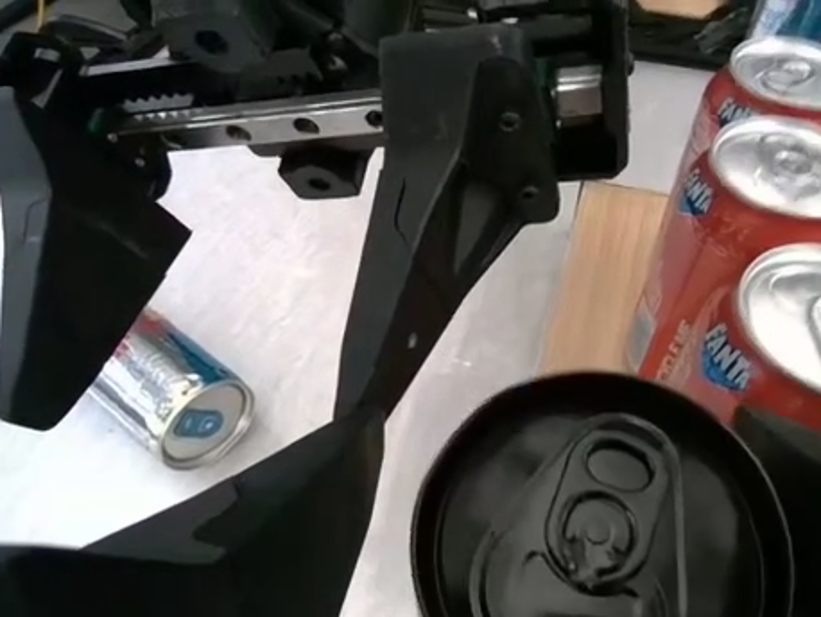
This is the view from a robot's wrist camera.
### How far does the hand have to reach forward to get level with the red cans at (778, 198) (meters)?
0.097

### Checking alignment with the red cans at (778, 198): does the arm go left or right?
right

